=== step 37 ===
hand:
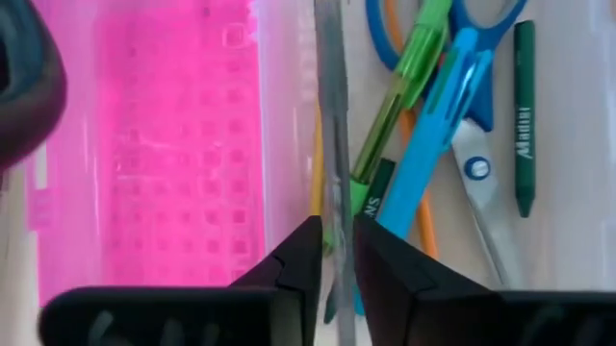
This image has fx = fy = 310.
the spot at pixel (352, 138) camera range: 153 mm
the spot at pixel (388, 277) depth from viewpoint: 69 mm
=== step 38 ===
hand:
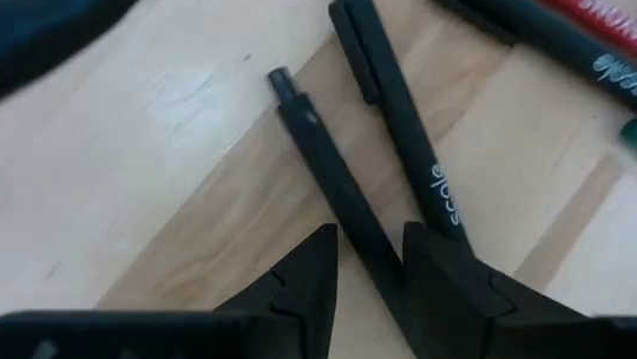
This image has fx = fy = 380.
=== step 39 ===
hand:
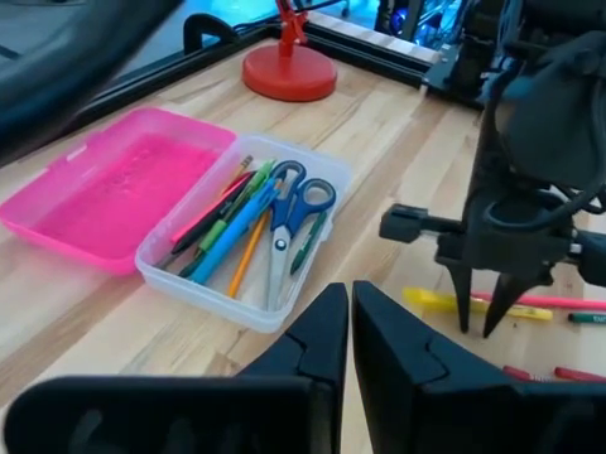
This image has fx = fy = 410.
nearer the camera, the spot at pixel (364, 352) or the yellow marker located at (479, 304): The spot at pixel (364, 352)
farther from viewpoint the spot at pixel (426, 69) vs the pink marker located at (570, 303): The spot at pixel (426, 69)
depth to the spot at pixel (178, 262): 359 mm
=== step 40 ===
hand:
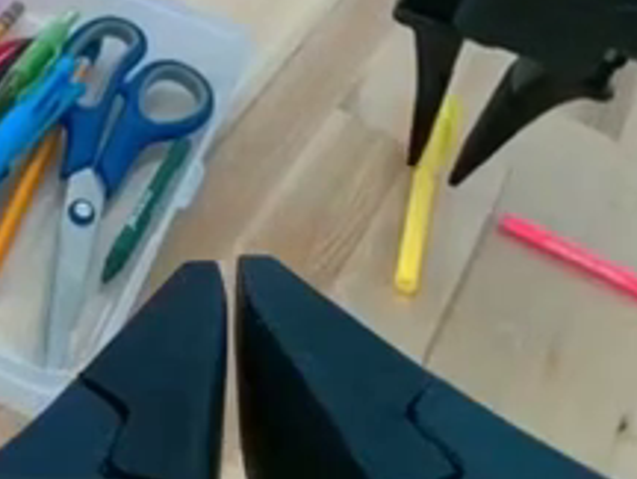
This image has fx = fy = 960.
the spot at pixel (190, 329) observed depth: 85 mm
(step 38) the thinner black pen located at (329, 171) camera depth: 106 mm
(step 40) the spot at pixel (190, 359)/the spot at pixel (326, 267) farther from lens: The spot at pixel (326, 267)
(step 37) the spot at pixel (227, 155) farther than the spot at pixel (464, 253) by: 28 mm
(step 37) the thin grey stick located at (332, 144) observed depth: 152 mm
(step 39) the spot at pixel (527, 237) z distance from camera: 253 mm
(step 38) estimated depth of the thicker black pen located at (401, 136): 106 mm
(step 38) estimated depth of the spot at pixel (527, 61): 114 mm
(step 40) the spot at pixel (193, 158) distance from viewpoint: 423 mm
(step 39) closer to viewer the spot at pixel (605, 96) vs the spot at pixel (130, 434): The spot at pixel (130, 434)
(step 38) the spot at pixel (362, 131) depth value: 112 mm
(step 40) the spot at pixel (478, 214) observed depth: 462 mm
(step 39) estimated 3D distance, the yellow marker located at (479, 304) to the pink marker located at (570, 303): 101 mm
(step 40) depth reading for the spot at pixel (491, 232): 455 mm
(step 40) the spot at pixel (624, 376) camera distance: 420 mm
